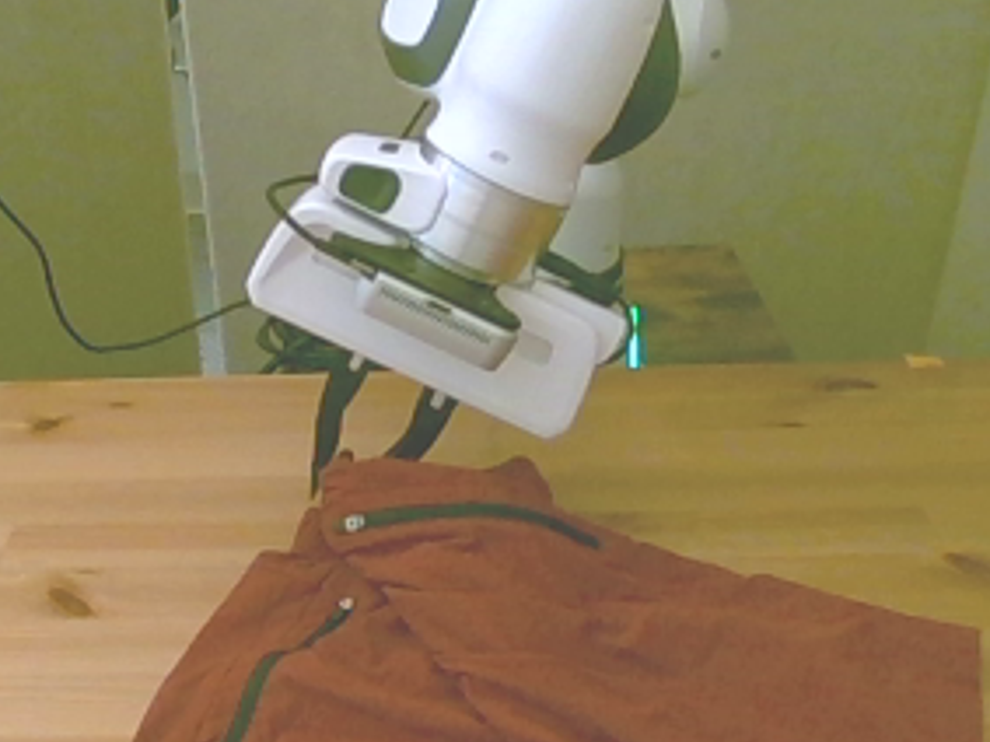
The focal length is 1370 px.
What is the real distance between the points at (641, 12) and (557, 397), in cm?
20.9
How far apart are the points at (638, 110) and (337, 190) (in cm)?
19.4
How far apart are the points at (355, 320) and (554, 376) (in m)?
0.115
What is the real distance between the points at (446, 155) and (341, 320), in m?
0.110
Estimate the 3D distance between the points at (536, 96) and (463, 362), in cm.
15.6
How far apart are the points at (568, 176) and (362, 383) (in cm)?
16.6
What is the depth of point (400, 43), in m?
0.739
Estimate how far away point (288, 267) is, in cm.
75.7
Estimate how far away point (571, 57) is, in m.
0.668
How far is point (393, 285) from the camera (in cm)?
75.6
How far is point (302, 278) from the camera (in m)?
0.759
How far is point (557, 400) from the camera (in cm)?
76.8
